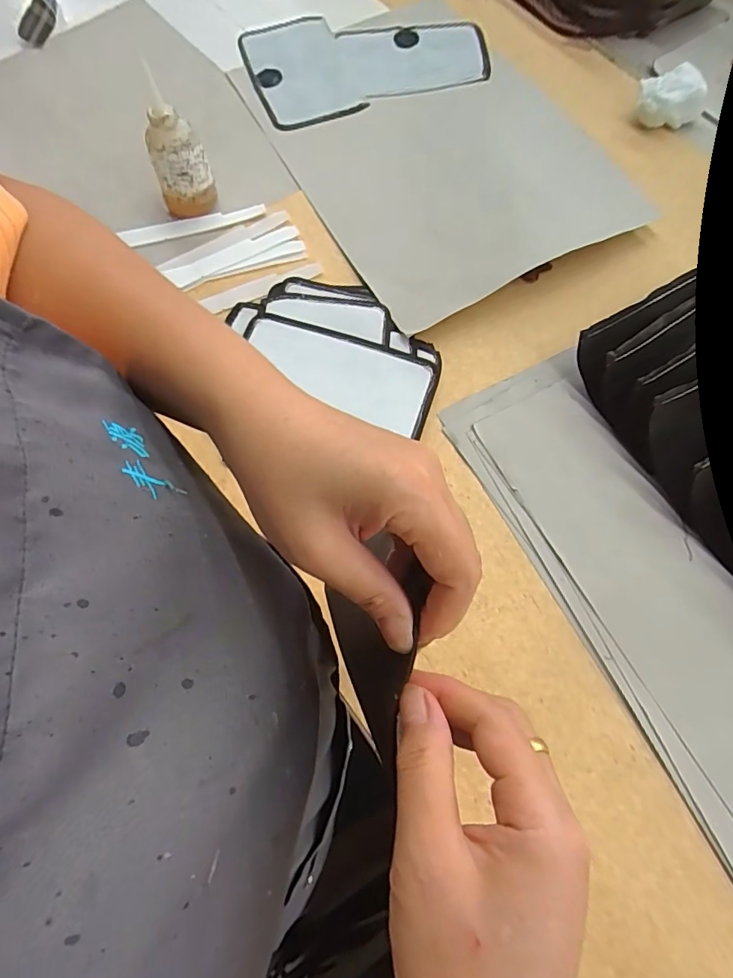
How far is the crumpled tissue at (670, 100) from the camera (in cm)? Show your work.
Edges: (638, 96), (706, 96)
Real span ≈ 8.9 cm
Span in the image = 706 − 638 = 68 px
Focal length ≈ 500 px
Distance = focal length × real span ÷ span in the image = 500 × 8.9 ÷ 68 = 65.4 cm
